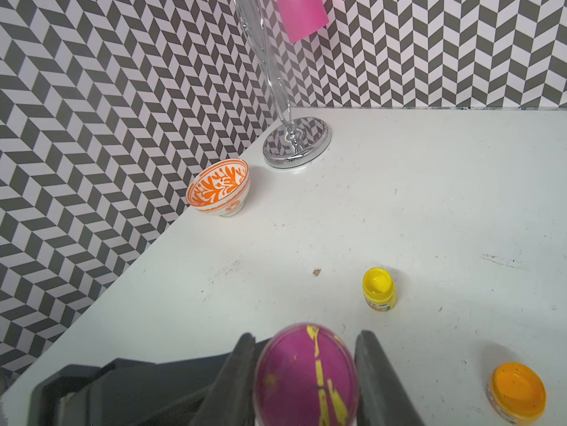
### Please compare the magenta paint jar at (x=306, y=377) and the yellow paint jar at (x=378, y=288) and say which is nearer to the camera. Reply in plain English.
The magenta paint jar is closer.

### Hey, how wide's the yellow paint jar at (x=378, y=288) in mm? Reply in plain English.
Somewhere near 31 millimetres.

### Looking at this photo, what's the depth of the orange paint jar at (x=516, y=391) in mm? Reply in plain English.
Depth: 201 millimetres.

